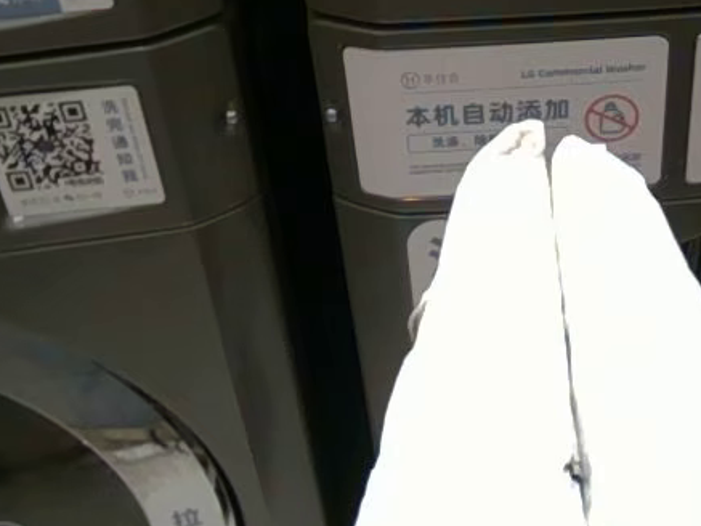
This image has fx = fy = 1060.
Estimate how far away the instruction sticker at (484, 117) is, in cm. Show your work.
True size ≈ 19.0 cm
Edge pixels: (354, 123), (665, 111)
Size in pixels = √((665 − 354)² + (123 − 111)²) = 311 px
Distance = focal length × true size ÷ size in pixels = 1060 × 19.0 ÷ 311 = 64.8 cm
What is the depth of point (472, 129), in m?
0.650
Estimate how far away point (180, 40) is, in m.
0.622
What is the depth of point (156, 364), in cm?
76.1
